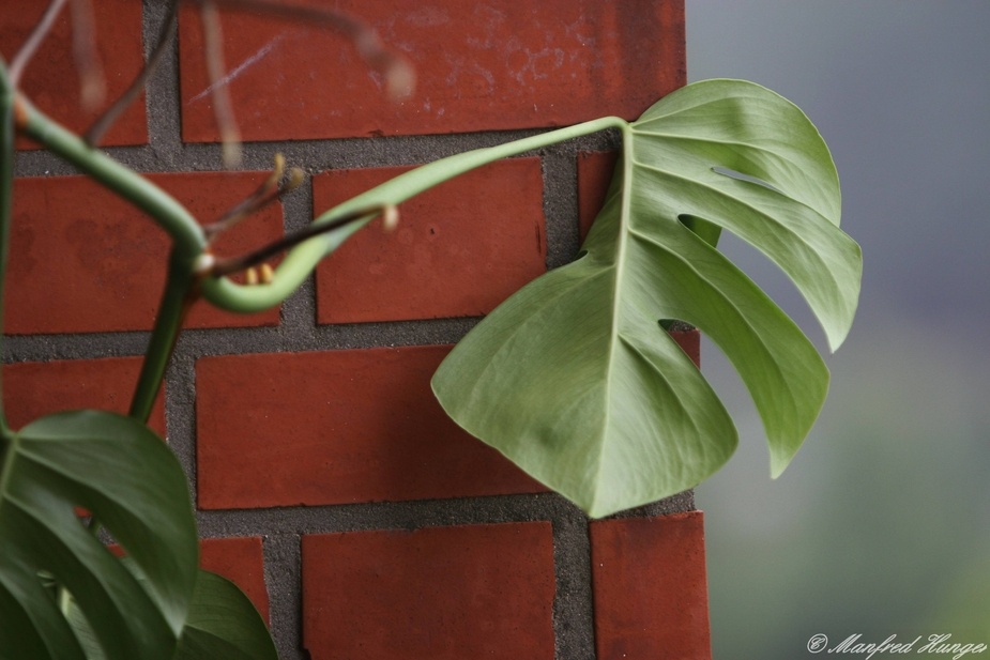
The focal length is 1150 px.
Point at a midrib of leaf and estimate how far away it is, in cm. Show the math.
Location: (617, 294)
Edges: (594, 500), (629, 127)
Apparent size = sqrt((629 - 594)^2 + (500 - 127)^2) = 375 px
Actual size ≈ 17.9 cm
Depth = focal length * actual size / apparent size = 1150 * 17.9 / 375 = 54.9 cm
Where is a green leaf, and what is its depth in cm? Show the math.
Location: (648, 273)
Edges: (532, 472), (815, 128)
Apparent size = sqrt((815 - 532)^2 + (472 - 128)^2) = 445 px
Actual size ≈ 20.5 cm
Depth = focal length * actual size / apparent size = 1150 * 20.5 / 445 = 53.0 cm
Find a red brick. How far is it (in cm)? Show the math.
Location: (334, 433)
Edges: (199, 420), (539, 488)
Apparent size = sqrt((539 - 199)^2 + (488 - 420)^2) = 347 px
Actual size ≈ 17.9 cm
Depth = focal length * actual size / apparent size = 1150 * 17.9 / 347 = 59.3 cm
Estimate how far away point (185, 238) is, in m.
0.357
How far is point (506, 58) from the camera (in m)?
0.593
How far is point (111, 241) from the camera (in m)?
0.587
